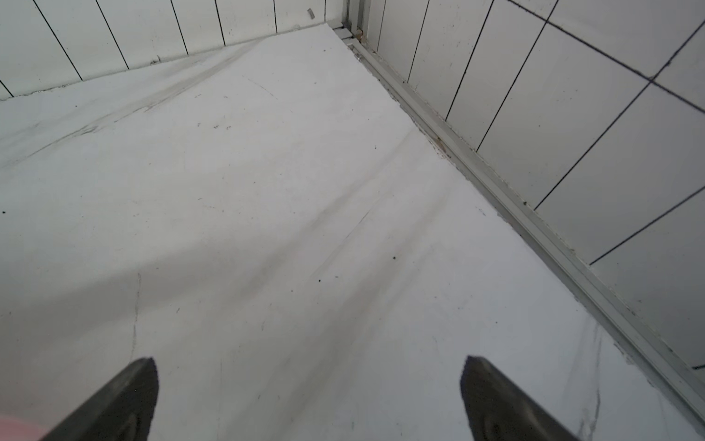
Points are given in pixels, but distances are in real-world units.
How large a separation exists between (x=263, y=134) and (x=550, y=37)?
0.247 meters

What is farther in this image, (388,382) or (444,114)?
(444,114)

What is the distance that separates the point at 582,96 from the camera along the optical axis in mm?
249

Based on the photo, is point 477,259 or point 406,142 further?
point 406,142

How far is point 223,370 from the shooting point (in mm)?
183

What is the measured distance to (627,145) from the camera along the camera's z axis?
0.781 feet

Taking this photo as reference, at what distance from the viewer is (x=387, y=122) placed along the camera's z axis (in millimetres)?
324

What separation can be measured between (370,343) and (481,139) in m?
0.235

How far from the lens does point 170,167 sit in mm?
264

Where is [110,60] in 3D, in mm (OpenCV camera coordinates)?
(-293, -180, 326)

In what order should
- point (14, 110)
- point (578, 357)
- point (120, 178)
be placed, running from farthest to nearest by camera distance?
1. point (14, 110)
2. point (120, 178)
3. point (578, 357)

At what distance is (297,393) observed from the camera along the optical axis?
0.599 ft

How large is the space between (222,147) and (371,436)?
24.4 cm

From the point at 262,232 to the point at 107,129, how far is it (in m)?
0.211

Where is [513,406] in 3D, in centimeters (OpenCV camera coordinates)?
(3.6, 4.0, 8.1)

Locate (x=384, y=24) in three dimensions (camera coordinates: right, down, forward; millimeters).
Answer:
(40, -245, 410)

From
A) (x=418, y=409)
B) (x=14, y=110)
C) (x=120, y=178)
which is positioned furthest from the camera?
(x=14, y=110)

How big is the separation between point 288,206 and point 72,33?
316mm

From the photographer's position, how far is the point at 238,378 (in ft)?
0.599

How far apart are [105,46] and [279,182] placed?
0.914ft

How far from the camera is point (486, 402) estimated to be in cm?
9.2

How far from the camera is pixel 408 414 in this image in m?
0.185

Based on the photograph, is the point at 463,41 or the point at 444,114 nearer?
the point at 463,41
